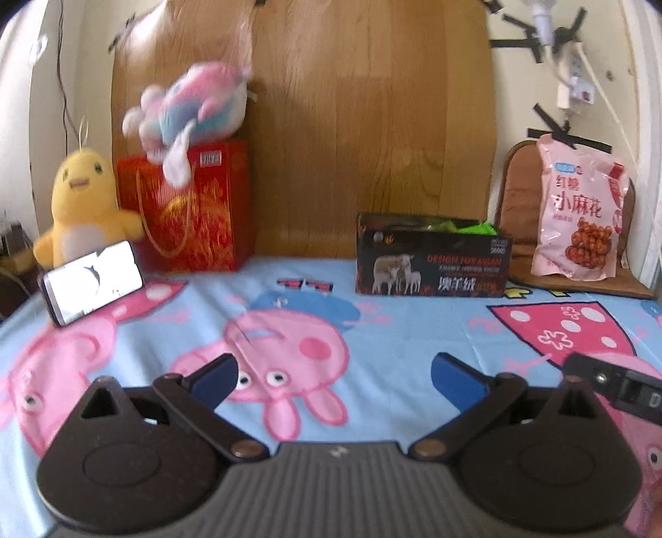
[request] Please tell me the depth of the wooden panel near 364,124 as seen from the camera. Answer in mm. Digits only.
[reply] 437
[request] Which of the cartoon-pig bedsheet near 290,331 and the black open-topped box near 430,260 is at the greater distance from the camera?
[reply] black open-topped box
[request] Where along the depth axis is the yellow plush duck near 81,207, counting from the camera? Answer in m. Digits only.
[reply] 0.292
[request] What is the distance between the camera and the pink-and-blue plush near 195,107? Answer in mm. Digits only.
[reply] 322
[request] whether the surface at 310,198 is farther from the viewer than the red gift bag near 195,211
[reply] yep
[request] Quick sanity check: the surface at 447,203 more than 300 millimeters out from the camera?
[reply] yep
